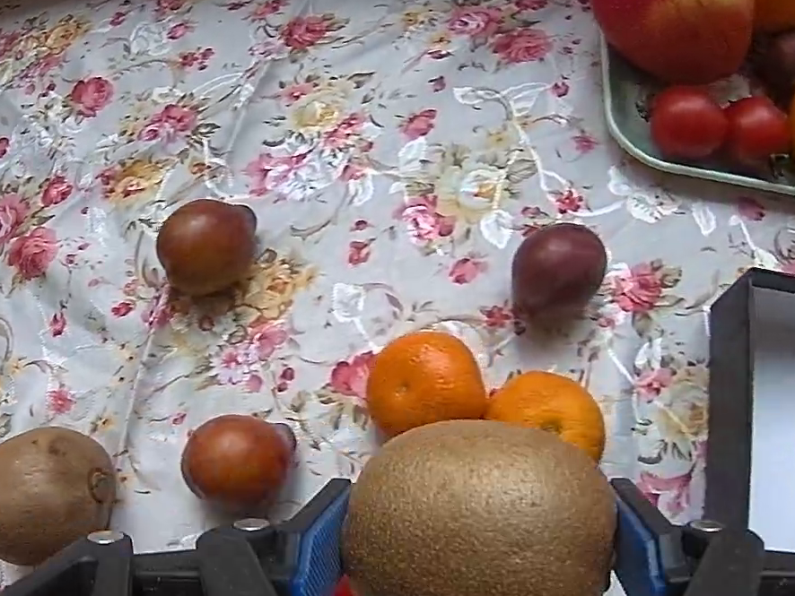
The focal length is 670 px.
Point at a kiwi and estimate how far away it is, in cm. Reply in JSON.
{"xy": [480, 528], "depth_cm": 11.1}
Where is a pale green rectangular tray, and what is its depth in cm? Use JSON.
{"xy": [630, 87], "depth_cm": 28.8}
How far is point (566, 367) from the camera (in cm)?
24.9
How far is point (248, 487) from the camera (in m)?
0.198
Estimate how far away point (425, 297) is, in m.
0.252
